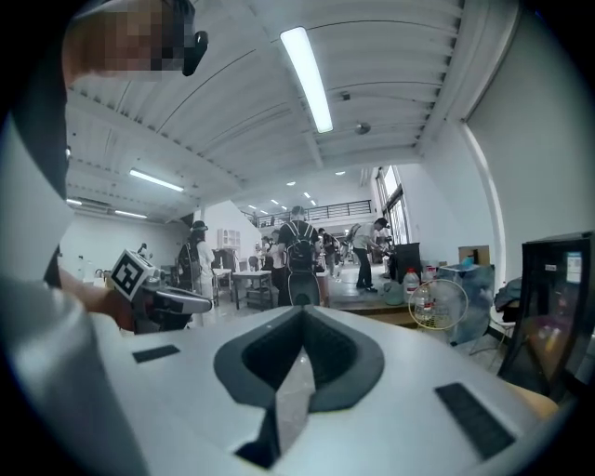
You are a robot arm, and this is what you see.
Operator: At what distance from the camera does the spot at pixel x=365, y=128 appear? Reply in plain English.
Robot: The camera is separated from the spot at pixel x=365, y=128 by 1.40 metres.
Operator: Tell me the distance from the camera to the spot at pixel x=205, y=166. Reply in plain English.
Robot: The range from the camera to the spot at pixel x=205, y=166 is 2.21 metres.
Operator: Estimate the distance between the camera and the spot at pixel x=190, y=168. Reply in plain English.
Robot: The spot at pixel x=190, y=168 sits 2.23 metres from the camera.
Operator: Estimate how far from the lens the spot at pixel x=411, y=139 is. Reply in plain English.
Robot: In camera coordinates, the spot at pixel x=411, y=139 has a depth of 1.91 metres.
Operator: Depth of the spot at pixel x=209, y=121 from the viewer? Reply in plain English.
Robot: The photo places the spot at pixel x=209, y=121 at a depth of 1.38 metres.
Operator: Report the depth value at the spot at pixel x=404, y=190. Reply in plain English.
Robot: The distance from the camera to the spot at pixel x=404, y=190 comes out to 3.20 metres.
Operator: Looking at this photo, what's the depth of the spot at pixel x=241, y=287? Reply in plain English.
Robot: The photo places the spot at pixel x=241, y=287 at a depth of 2.96 metres.
